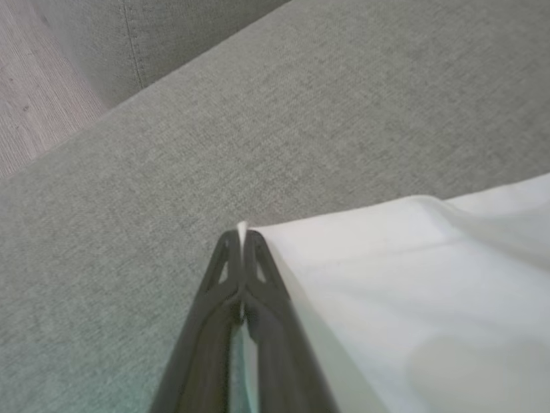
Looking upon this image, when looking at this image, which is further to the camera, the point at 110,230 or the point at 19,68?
the point at 19,68

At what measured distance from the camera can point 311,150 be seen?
4.73 inches

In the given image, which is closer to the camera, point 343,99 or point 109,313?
point 109,313

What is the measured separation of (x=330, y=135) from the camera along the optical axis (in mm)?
122

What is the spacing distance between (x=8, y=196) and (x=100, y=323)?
0.075 metres

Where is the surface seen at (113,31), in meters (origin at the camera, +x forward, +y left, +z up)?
(0.224, 0.116, 0.126)

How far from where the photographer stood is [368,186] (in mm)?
114

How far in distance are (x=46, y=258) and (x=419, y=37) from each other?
16.9cm

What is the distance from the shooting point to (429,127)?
0.400ft

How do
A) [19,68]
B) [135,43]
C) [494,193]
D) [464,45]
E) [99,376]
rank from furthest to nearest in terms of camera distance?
[19,68], [135,43], [464,45], [494,193], [99,376]

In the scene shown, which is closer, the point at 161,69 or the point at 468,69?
the point at 468,69

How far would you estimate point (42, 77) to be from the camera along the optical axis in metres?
0.542

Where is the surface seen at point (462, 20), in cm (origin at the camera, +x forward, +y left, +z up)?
(14.2, -7.7, 7.7)

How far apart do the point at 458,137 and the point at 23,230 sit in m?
0.165

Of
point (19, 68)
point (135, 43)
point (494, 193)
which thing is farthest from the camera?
point (19, 68)

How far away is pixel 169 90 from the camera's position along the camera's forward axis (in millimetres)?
141

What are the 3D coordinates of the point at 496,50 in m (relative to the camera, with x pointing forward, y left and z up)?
(0.135, -0.086, 0.061)

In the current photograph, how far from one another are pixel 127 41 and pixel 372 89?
189mm

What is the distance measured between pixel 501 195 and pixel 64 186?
159mm

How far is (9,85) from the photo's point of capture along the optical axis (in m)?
0.535

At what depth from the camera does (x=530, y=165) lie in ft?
0.382

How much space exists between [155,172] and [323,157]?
62mm

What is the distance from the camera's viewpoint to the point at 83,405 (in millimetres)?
90
